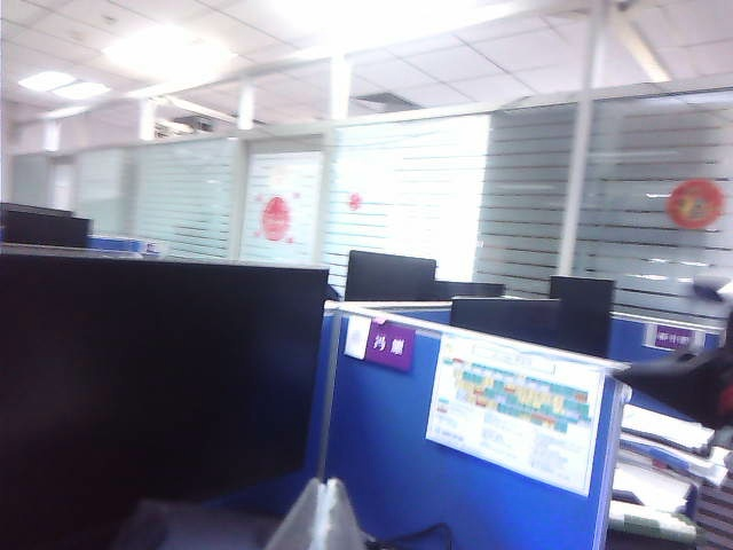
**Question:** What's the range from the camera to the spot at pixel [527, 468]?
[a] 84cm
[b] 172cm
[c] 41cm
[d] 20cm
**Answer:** [a] 84cm

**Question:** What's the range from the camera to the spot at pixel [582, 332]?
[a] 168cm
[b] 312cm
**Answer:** [a] 168cm

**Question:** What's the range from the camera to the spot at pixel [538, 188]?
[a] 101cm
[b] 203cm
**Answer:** [b] 203cm

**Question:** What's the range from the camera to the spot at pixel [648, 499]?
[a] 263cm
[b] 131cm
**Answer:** [b] 131cm

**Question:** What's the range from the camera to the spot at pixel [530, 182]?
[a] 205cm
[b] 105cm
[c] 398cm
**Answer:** [a] 205cm

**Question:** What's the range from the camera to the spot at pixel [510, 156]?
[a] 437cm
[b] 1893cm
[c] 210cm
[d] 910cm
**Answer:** [c] 210cm

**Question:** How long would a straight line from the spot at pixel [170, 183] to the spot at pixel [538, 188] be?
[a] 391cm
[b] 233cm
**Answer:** [b] 233cm

